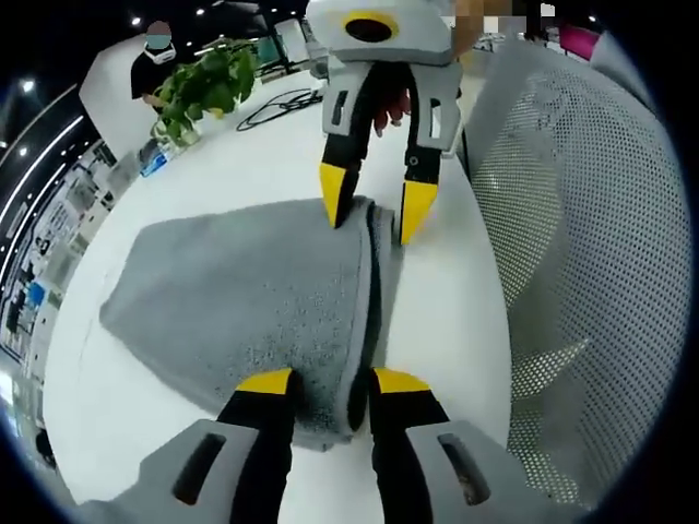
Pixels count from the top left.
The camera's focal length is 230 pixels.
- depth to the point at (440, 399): 106 millimeters.
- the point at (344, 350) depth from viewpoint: 119 millimeters.
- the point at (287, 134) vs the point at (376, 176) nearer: The point at (376, 176).
